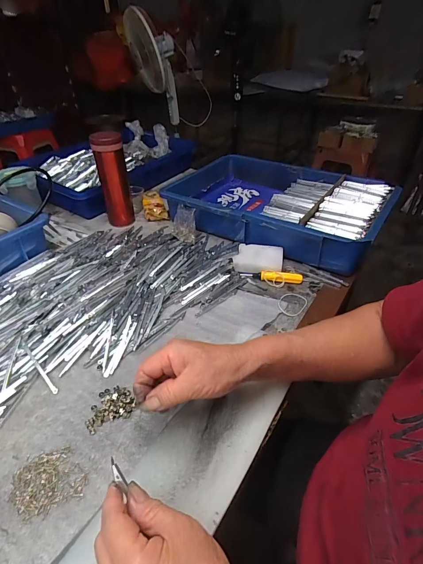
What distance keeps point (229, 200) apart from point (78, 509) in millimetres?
645

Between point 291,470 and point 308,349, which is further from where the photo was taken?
point 291,470

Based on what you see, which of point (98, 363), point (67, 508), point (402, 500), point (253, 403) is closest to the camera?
point (402, 500)

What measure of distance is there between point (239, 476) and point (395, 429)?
149mm

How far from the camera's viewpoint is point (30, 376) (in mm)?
390

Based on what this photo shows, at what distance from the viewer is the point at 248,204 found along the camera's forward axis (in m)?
0.743

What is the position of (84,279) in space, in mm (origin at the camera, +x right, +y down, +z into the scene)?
(-194, -4, 480)

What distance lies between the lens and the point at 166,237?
636 mm

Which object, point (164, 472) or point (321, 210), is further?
point (321, 210)

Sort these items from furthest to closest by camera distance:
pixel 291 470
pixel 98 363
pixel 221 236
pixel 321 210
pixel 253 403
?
1. pixel 221 236
2. pixel 321 210
3. pixel 291 470
4. pixel 98 363
5. pixel 253 403

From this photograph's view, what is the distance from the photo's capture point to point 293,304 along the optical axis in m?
0.483

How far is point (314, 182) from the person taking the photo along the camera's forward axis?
693mm

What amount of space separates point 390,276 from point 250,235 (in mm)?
1145

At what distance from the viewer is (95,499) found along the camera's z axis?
0.292 metres

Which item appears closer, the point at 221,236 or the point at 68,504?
the point at 68,504

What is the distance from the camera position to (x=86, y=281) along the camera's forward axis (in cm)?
47.7

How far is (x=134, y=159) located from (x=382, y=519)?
0.804 meters

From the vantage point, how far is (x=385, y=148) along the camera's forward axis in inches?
61.70

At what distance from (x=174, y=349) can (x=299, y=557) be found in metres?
0.277

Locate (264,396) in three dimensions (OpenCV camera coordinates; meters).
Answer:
(0.061, 0.131, 0.358)

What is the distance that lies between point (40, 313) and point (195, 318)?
0.222m

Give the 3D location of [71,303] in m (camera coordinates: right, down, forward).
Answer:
(-0.203, 0.031, 0.456)

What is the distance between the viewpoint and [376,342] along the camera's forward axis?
331 mm
